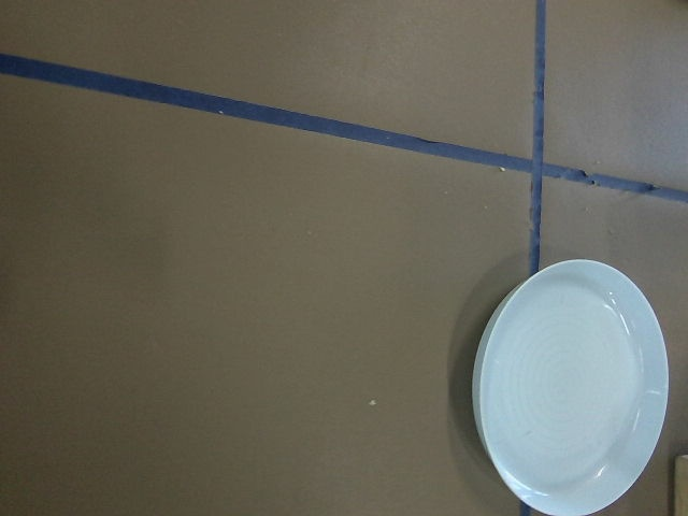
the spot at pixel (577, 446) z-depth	38 cm
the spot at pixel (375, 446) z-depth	32 cm
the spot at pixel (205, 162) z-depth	28 cm
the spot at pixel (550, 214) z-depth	38 cm
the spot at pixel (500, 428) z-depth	35 cm
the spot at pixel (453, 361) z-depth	34 cm
